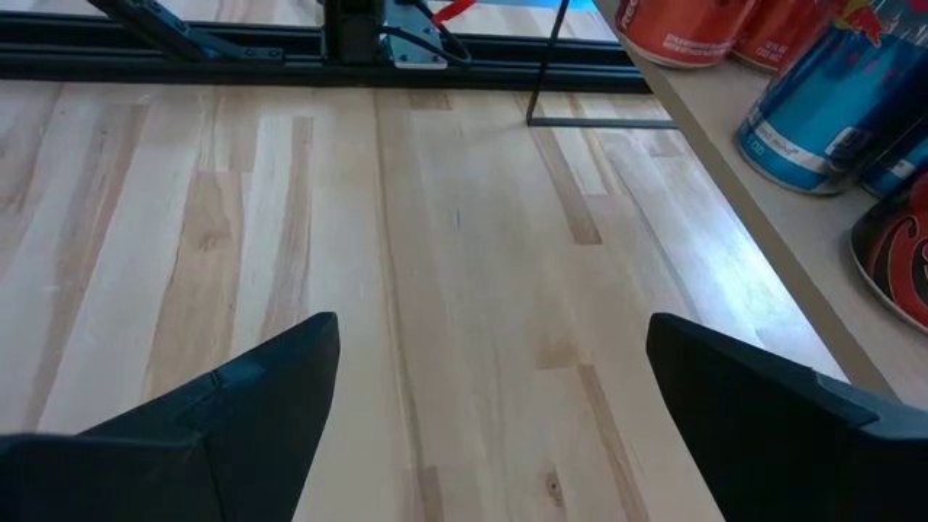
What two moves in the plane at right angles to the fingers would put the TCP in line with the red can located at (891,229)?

0.138 m right, 0.007 m up

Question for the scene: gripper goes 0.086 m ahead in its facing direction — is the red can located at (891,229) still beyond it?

no

